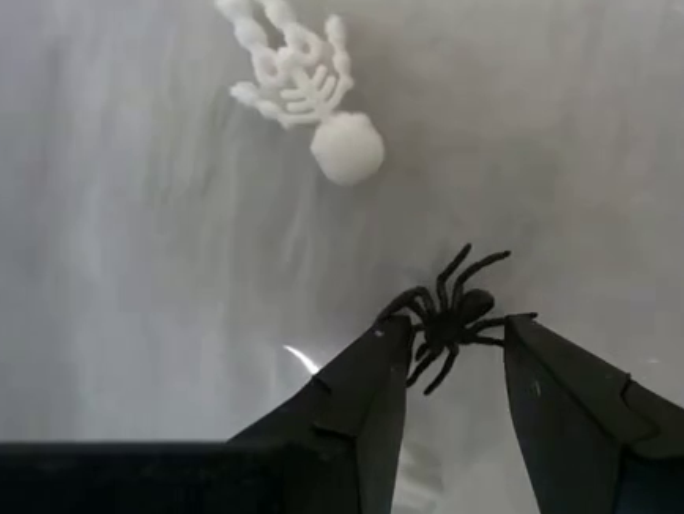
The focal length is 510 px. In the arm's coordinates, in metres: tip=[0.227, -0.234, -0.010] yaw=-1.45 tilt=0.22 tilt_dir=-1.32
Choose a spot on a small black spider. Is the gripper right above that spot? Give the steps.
Small black spider: at (449, 314)
Spot straight below the gripper: (454, 337)
Error right in the image ≈ -0.002 m
Error up in the image ≈ 0.007 m
Image right, in the arm's axes = (cos(yaw), sin(yaw)) = (cos(-1.45), sin(-1.45)) = (0.121, -0.993)
Image up, in the arm's axes = (-sin(yaw), cos(yaw)) = (0.993, 0.121)
Move = error right × image right + error up × image up = -0.002 × (0.121, -0.993) + 0.007 × (0.993, 0.121) = (0.007, 0.003) m
Goal = tip + move = (0.227, -0.234) + (0.007, 0.003) = (0.234, -0.231) m
Length of the move = √(0.007² + 0.003²) = 0.008 m
Lined up (within 0.02 m)? 0.008 < 0.02, so yes
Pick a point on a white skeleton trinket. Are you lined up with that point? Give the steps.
White skeleton trinket: at (303, 89)
Spot straight below the gripper: (454, 337)
Error right in the image ≈ -0.029 m
Error up in the image ≈ 0.052 m
Image right, in the arm's axes = (cos(yaw), sin(yaw)) = (cos(-1.45), sin(-1.45)) = (0.121, -0.993)
Image up, in the arm's axes = (-sin(yaw), cos(yaw)) = (0.993, 0.121)
Move = error right × image right + error up × image up = -0.029 × (0.121, -0.993) + 0.052 × (0.993, 0.121) = (0.048, 0.035) m
Goal = tip + move = (0.227, -0.234) + (0.048, 0.035) = (0.275, -0.199) m
Length of the move = √(0.048² + 0.035²) = 0.059 m
Lined up (within 0.02 m)? 0.059 ≥ 0.02, so no
